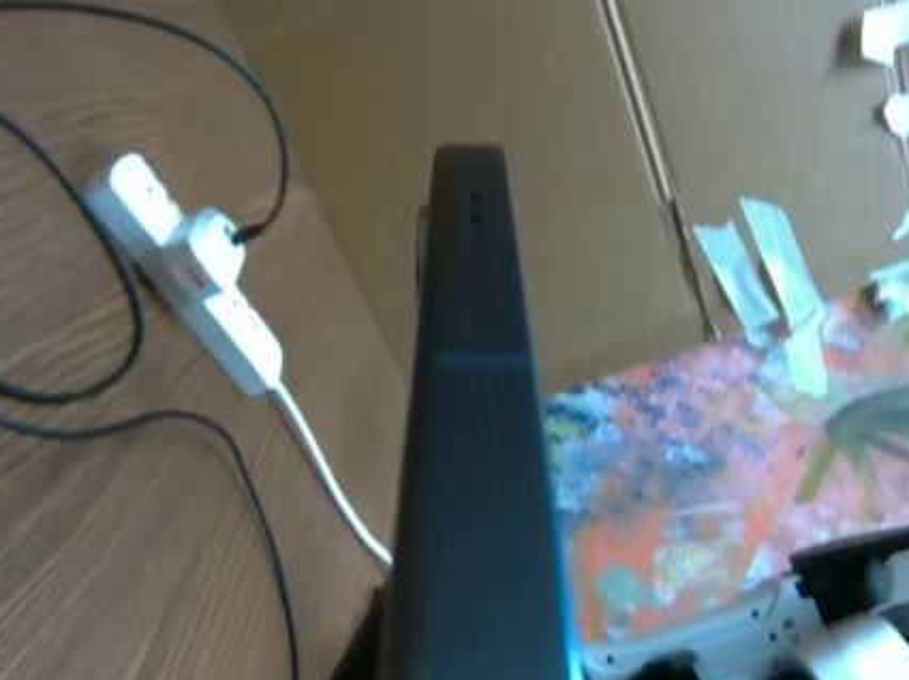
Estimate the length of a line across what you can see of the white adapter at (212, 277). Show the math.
Actual size ≈ 19.8 cm
Endpoints: (115, 163), (281, 359)
Apparent size = √((281 − 115)² + (359 − 163)²) = 257 px
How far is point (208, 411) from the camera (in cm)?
51.2
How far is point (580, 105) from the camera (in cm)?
88.2
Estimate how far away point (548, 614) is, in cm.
6.4
